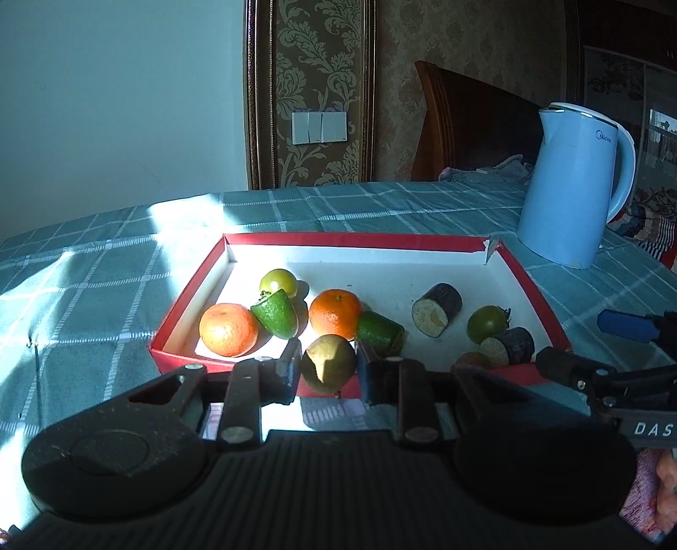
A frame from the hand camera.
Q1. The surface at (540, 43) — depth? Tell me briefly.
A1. The camera is separated from the surface at (540, 43) by 1334 millimeters.

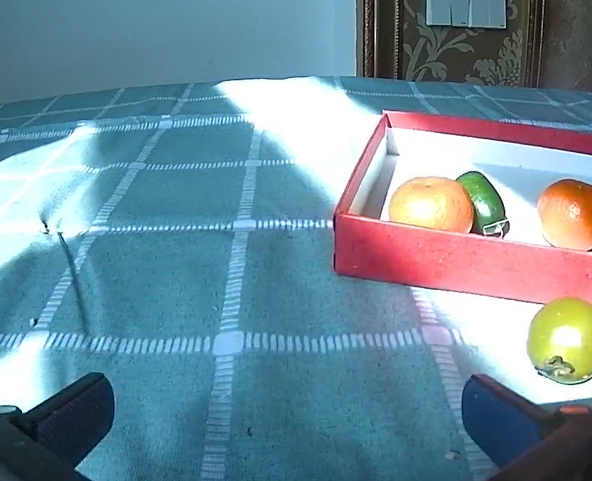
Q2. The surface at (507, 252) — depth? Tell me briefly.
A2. The camera is separated from the surface at (507, 252) by 227 millimeters.

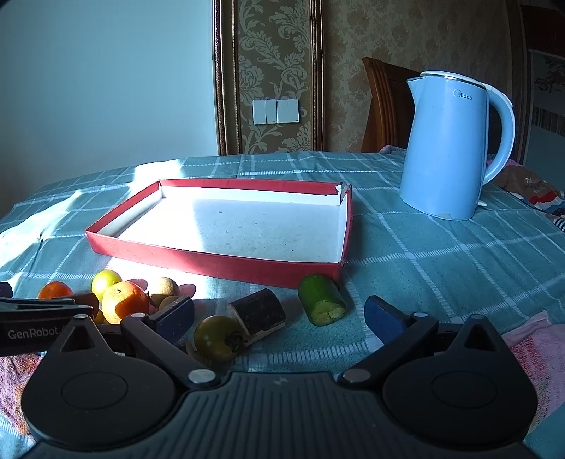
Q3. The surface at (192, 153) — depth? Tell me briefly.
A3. The camera is separated from the surface at (192, 153) by 897 millimeters.

